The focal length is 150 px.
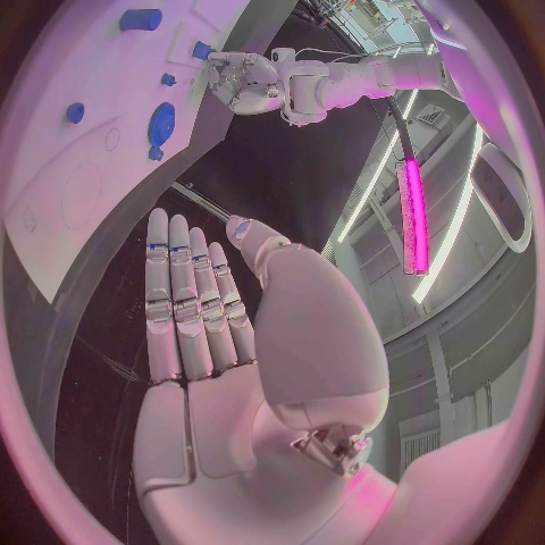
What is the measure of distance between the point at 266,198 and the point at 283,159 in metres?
0.272

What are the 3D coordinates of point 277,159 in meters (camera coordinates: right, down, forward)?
(0.078, -0.658, 1.007)

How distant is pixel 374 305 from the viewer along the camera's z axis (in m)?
2.291

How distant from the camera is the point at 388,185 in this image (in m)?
2.368

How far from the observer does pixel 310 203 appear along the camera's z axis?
1.236m

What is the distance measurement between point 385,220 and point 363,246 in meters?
0.660

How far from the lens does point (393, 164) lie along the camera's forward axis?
2.112 metres

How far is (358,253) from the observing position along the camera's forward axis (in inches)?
105.02

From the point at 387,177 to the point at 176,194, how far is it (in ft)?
11.954

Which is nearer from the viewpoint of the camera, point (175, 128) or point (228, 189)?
point (175, 128)

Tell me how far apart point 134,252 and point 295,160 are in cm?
114.0

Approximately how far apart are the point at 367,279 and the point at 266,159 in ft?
8.282

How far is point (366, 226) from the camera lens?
8.566ft

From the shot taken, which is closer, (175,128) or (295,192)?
(175,128)

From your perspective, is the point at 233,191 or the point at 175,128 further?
the point at 233,191

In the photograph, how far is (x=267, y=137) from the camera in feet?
3.010

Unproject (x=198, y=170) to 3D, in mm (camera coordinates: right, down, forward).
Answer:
(-478, -563, 918)

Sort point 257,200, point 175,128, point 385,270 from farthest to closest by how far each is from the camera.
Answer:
1. point 385,270
2. point 257,200
3. point 175,128

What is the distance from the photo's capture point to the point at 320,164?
3.513ft

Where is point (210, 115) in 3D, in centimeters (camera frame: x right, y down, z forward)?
(-16.8, -37.6, 34.9)

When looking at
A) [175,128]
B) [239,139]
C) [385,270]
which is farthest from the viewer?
[385,270]

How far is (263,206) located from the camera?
1.170 metres

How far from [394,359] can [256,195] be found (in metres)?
2.091
